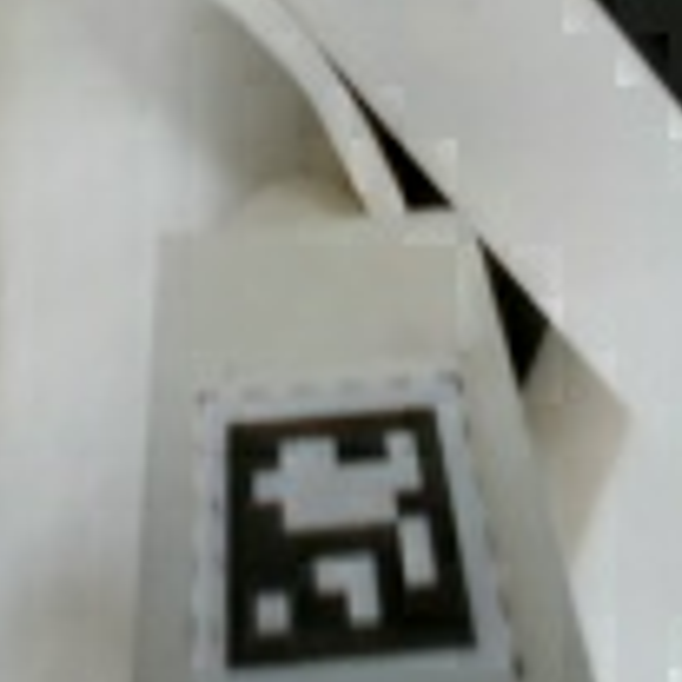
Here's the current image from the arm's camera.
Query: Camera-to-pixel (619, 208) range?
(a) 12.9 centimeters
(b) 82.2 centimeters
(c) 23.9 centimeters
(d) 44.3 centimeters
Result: a
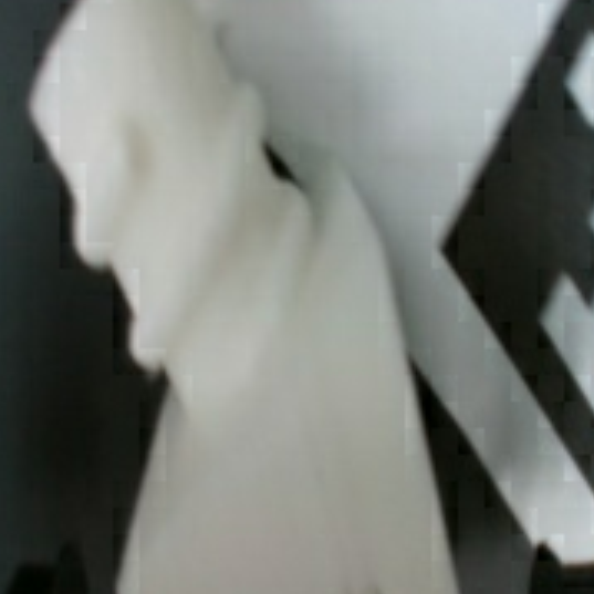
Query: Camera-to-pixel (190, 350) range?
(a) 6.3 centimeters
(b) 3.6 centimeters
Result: a
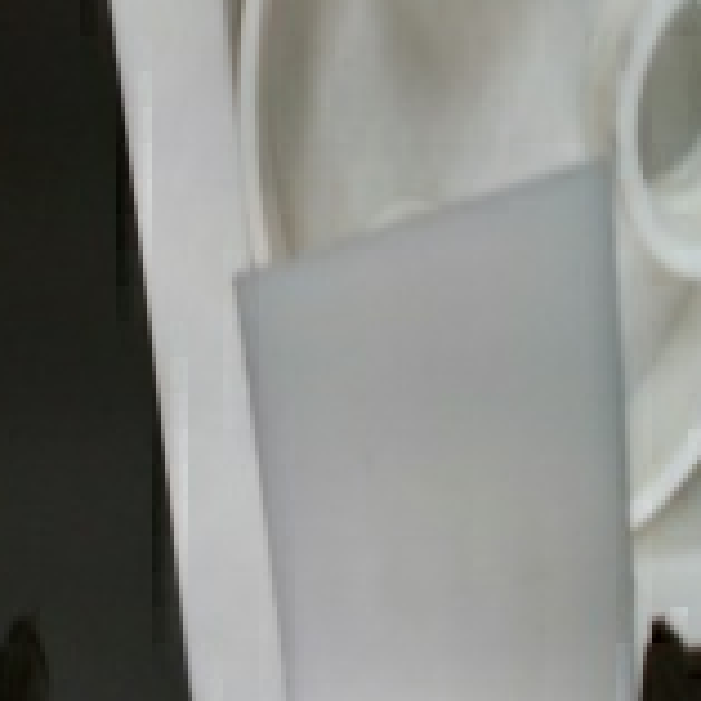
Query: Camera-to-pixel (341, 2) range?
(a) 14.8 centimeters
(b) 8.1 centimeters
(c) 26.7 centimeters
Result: a
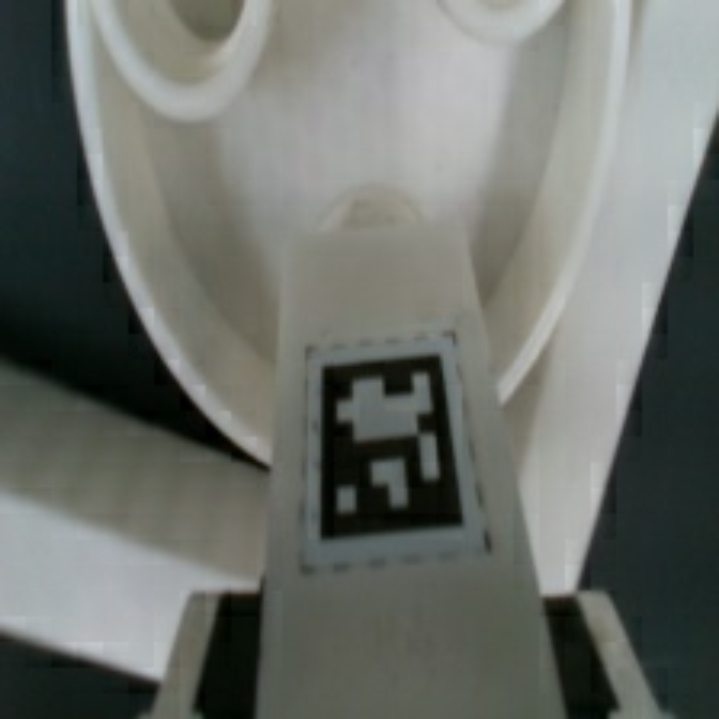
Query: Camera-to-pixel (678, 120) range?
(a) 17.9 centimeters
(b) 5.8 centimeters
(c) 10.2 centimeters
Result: c
